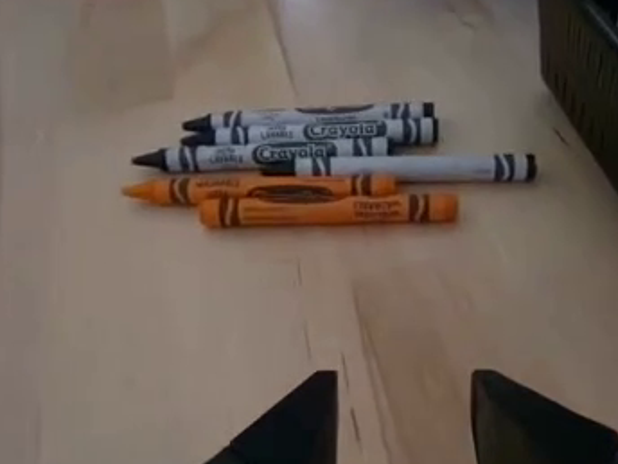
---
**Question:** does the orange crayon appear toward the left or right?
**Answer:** right

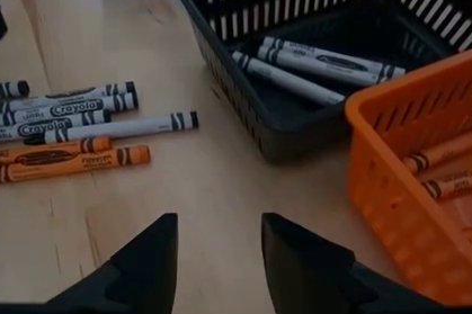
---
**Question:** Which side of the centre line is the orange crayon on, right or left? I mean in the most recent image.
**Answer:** left

